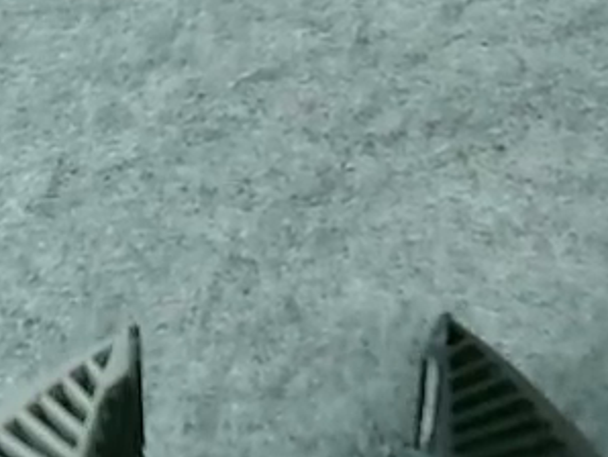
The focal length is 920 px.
Q: Does the surface at 133,9 sit beyond the 16cm mark from the camera? Format: JSON
A: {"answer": true}
Q: Compute the depth of the surface at 423,284 in camera coordinates. Use cm. Format: JSON
A: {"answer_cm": 20.9}
Q: Give me the range from the camera to the surface at 541,80. Use cm. Format: JSON
A: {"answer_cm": 23.2}
Q: Depth to the surface at 327,58, please. Use cm. Format: JSON
A: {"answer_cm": 24.6}
Q: Now determine: the surface at 258,127 or the surface at 217,435, which is farther from the camera? Format: JSON
A: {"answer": "surface at 258,127"}
